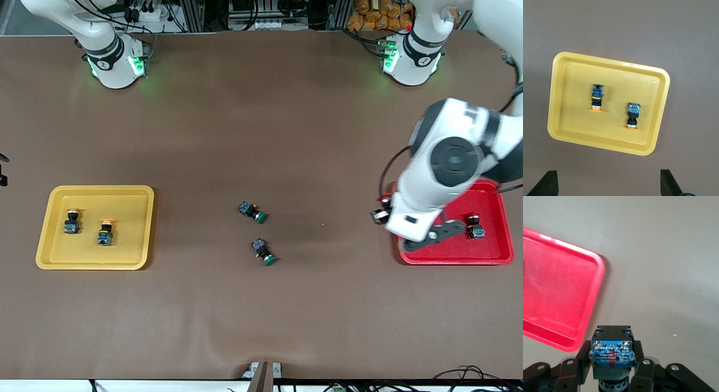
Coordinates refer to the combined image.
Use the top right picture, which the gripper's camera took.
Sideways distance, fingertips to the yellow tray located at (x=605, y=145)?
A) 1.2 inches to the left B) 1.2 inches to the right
A)
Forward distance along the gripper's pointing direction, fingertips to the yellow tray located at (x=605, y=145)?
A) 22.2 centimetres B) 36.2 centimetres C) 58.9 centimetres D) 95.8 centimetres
B)
